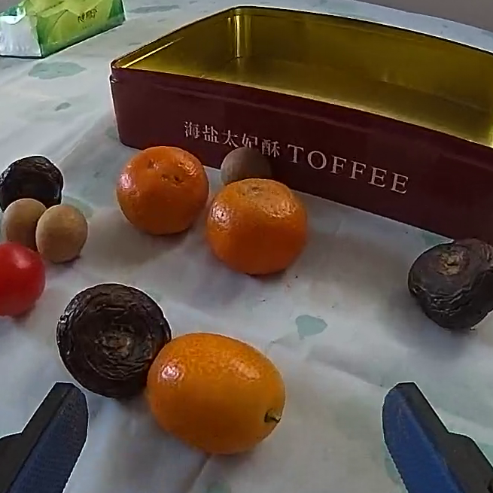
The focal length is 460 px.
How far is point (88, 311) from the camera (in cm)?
14.5
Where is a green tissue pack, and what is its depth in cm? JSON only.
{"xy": [80, 4], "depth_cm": 43.7}
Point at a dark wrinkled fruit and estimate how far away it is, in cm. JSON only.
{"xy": [457, 282], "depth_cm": 15.7}
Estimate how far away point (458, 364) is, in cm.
15.6
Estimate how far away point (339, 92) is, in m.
0.326
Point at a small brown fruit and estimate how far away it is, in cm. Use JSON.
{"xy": [59, 228], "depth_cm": 19.0}
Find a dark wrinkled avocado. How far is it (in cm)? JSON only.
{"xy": [34, 177], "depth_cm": 20.8}
